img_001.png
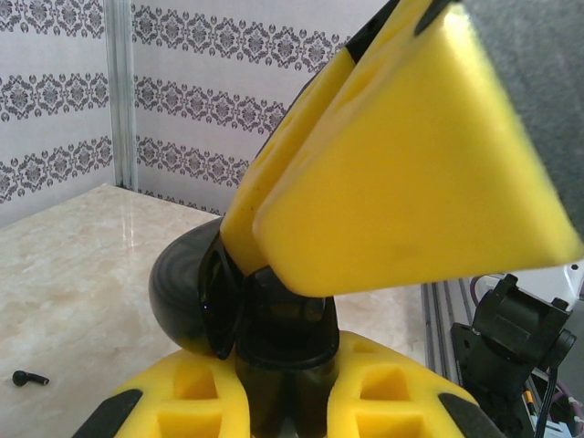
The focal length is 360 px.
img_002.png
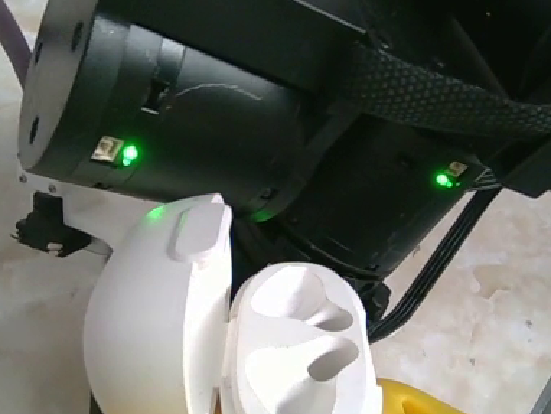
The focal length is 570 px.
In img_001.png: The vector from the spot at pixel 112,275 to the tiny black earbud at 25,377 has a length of nineteen centimetres.
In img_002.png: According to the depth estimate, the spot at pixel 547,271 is forty-six centimetres from the camera.
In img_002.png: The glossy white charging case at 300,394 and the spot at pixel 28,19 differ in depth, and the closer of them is the glossy white charging case at 300,394.
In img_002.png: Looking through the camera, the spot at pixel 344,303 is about nine centimetres away.
